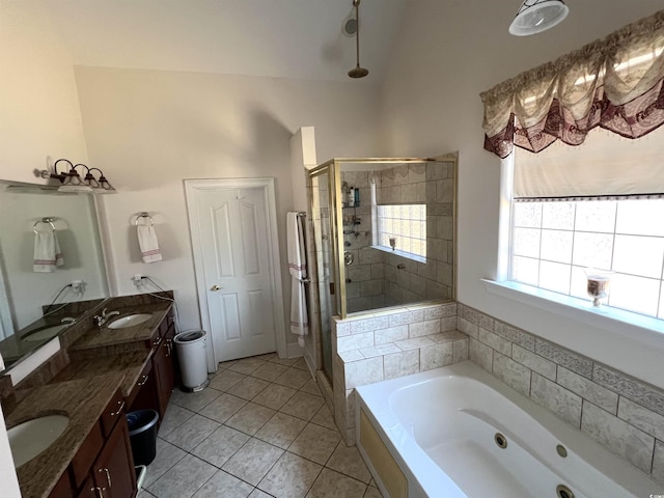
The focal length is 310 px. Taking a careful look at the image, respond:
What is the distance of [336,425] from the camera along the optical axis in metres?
2.54

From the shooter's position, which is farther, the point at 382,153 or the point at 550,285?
the point at 382,153

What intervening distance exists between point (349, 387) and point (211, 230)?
2.18 m

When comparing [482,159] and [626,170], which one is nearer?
[626,170]

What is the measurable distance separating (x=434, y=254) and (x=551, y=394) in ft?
4.31

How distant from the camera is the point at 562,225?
182 centimetres

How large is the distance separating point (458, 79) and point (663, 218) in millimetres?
1573

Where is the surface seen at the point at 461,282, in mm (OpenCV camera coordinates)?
(1057, 276, 2557)

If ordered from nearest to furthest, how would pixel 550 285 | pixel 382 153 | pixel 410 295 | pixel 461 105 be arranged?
pixel 550 285 → pixel 461 105 → pixel 410 295 → pixel 382 153

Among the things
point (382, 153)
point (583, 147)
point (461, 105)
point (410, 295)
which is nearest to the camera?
point (583, 147)

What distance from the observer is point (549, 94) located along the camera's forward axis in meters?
1.64

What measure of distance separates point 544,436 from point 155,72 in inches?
163

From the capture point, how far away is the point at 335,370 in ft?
8.10

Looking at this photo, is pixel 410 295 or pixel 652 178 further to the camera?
pixel 410 295

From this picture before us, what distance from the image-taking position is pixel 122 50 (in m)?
2.76

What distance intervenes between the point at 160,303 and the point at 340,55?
3122 millimetres

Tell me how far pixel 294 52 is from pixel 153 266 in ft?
8.39

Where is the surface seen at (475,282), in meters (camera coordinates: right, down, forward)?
(1.10, 0.26, 2.39)

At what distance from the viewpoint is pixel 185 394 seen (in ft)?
10.1

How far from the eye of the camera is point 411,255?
10.0ft

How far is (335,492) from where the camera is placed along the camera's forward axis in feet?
6.48

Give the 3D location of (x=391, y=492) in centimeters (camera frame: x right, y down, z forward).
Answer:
(35, 142, 182)

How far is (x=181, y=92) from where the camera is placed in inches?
119
